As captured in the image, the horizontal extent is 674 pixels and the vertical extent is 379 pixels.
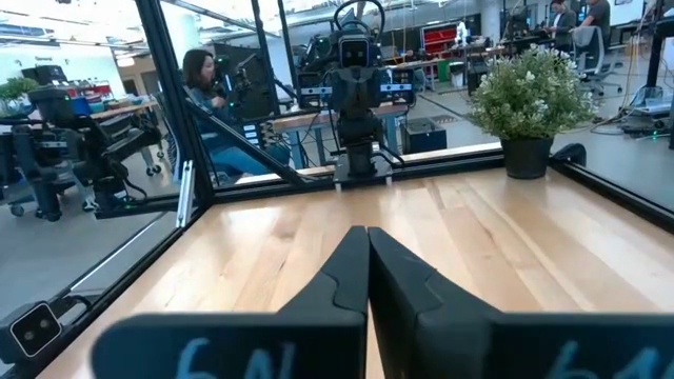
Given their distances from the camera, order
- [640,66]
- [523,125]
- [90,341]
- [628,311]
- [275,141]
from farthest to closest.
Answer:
1. [640,66]
2. [275,141]
3. [523,125]
4. [90,341]
5. [628,311]

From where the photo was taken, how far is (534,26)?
4581 mm

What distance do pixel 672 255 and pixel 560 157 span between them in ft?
0.956

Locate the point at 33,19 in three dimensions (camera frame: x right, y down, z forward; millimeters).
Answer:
(-3664, -2071, 4103)

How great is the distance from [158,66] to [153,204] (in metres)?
0.322

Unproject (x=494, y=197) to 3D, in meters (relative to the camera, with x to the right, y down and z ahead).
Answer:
(0.273, 0.012, 0.585)

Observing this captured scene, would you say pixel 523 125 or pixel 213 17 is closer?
pixel 523 125

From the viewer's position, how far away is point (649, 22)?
11.958 feet

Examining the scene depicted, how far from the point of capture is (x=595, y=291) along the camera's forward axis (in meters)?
0.346

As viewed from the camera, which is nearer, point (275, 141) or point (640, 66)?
point (275, 141)

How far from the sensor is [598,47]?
4263 millimetres

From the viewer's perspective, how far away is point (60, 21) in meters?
4.239

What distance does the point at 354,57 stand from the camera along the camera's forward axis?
1.914 ft

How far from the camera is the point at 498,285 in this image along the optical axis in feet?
1.238

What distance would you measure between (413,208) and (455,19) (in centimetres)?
503.1

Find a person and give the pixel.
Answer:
(205, 95)

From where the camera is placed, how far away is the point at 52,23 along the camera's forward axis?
4.196m

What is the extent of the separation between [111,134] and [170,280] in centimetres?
52.4
